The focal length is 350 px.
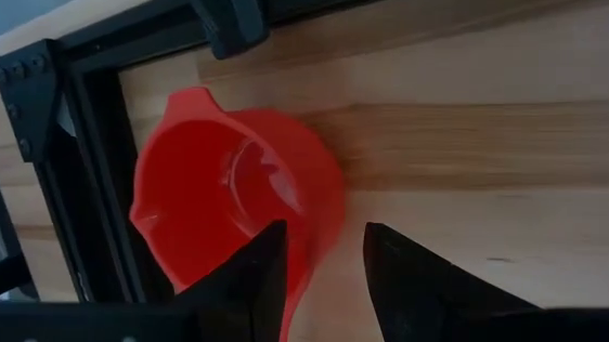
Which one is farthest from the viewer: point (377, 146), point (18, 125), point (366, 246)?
point (18, 125)

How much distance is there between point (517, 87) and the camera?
105 millimetres

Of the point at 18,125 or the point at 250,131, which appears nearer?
the point at 250,131

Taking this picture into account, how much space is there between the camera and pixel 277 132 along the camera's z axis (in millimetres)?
117

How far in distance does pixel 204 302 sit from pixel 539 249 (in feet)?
0.354

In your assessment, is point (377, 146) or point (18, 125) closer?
point (377, 146)

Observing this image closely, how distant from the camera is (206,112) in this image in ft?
0.367

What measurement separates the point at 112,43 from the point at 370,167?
126mm

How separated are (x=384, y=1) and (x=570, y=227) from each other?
0.092m

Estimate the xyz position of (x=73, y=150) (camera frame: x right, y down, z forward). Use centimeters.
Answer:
(-13.8, -1.2, 20.6)

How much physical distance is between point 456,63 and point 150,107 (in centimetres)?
14.3

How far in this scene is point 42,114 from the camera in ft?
0.609

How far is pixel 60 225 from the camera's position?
218 millimetres

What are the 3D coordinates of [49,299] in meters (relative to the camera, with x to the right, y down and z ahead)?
(-0.225, 0.113, 0.299)

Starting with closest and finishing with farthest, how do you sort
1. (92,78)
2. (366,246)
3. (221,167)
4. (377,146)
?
(366,246) < (377,146) < (221,167) < (92,78)

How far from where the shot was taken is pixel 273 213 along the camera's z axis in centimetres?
14.9

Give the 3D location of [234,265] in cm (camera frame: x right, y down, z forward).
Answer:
(-1.5, 2.0, 7.3)

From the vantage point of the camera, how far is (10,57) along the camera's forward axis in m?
0.184

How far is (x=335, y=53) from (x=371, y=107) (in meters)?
0.023

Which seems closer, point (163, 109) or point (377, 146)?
point (377, 146)

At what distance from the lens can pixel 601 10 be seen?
92 mm

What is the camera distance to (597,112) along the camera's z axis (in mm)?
98

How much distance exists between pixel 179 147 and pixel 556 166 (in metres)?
0.126
